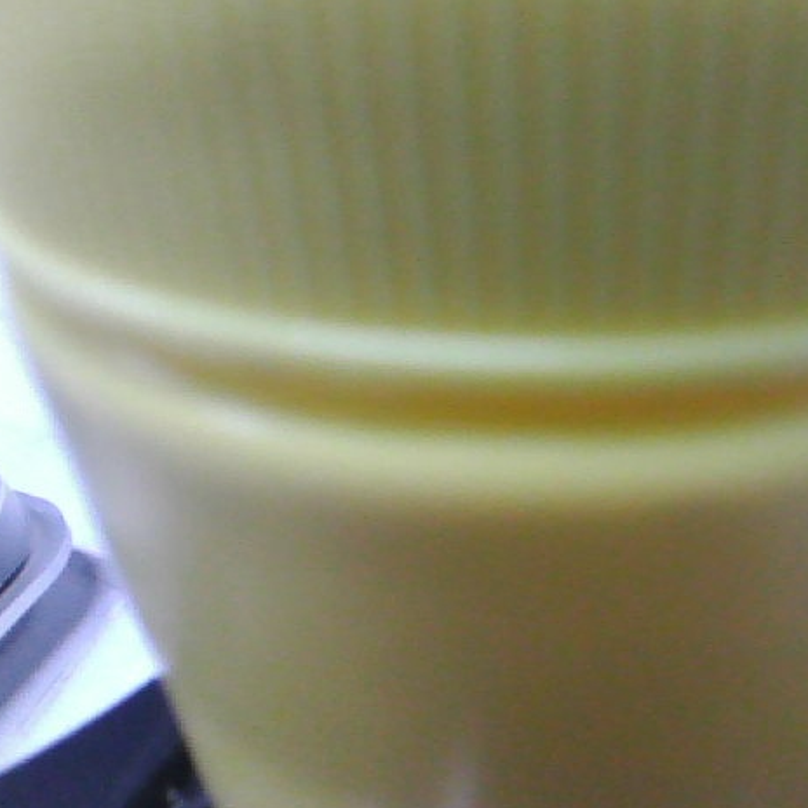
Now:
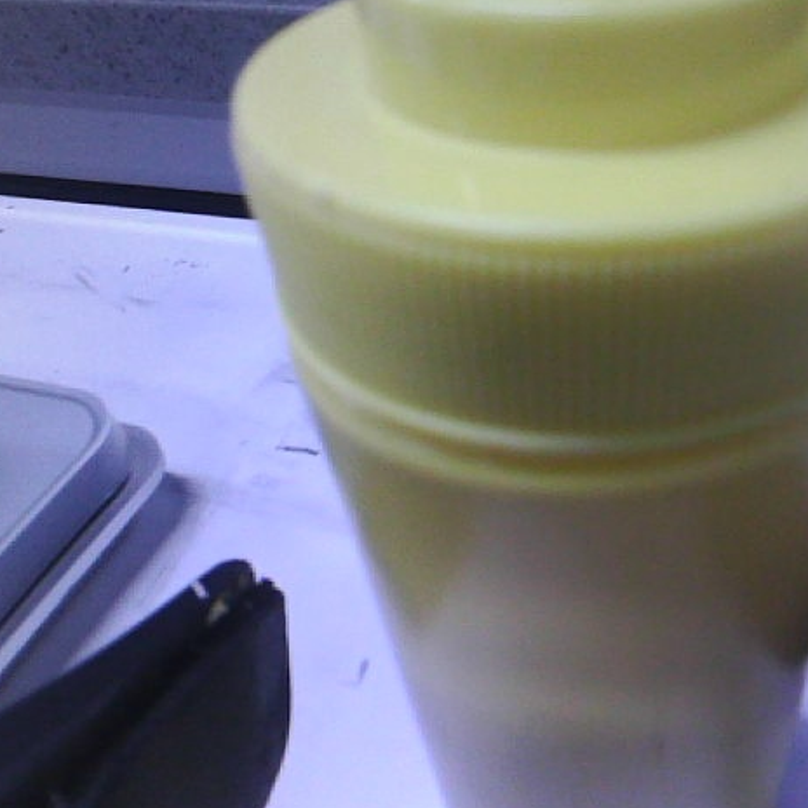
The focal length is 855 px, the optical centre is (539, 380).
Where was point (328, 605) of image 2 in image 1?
hidden
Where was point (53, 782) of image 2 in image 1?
on the gripper
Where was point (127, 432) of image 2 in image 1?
[25, 504]
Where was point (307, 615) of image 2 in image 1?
hidden
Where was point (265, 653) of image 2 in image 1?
on the gripper
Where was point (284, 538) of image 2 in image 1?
hidden
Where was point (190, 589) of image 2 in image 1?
on the gripper
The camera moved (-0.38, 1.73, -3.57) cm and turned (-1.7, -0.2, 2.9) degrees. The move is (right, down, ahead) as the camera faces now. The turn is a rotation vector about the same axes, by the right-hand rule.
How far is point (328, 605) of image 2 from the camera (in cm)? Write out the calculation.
Same point in image 1: hidden, so can't triangulate
Estimated depth ≈ 23.4 cm
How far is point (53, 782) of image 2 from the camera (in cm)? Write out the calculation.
Same point in image 1: it moves with the camera, so can't triangulate
Estimated depth ≈ 6.8 cm
